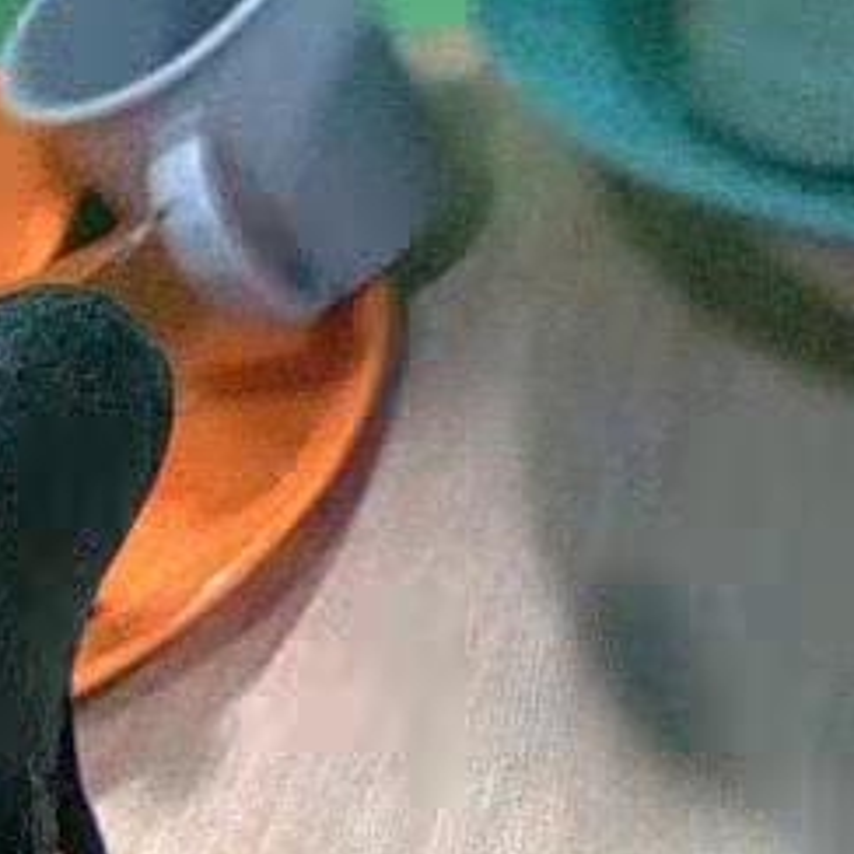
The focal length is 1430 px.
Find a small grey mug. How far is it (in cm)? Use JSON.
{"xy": [204, 57], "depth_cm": 26.9}
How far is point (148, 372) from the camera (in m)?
0.096
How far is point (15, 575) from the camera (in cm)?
7.6
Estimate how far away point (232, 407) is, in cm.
30.6
